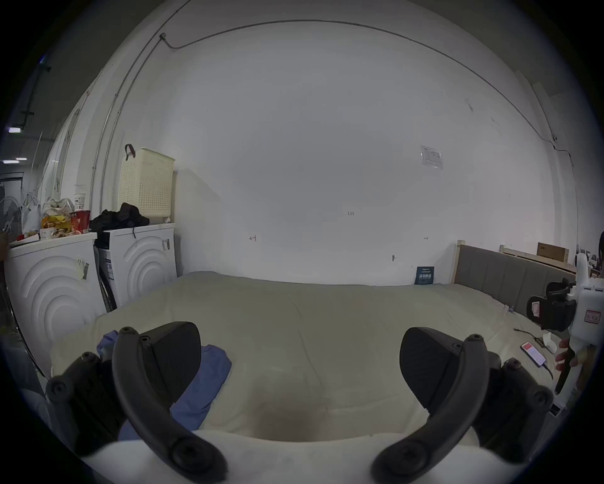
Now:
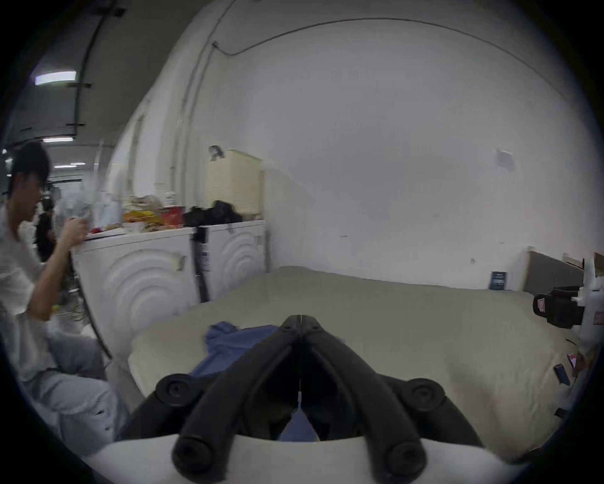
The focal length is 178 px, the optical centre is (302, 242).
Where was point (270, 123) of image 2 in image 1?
[190, 121]
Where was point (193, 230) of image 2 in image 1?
[95, 235]
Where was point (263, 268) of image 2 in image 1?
[174, 274]
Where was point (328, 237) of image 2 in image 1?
[237, 239]
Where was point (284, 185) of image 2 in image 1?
[195, 186]
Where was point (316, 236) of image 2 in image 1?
[226, 239]
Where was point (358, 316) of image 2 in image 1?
[254, 324]
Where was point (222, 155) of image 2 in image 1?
[134, 154]
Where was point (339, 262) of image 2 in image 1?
[250, 266]
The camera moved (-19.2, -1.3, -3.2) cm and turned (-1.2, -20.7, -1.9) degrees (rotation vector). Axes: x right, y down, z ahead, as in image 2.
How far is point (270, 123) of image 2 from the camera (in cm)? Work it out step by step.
Match in image 1: (190, 121)
Lens distortion: too large to triangulate
Estimated depth ≈ 136.3 cm
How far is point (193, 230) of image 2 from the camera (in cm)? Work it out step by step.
Match in image 1: (95, 235)
Lens distortion: too large to triangulate
Estimated depth ≈ 78.0 cm
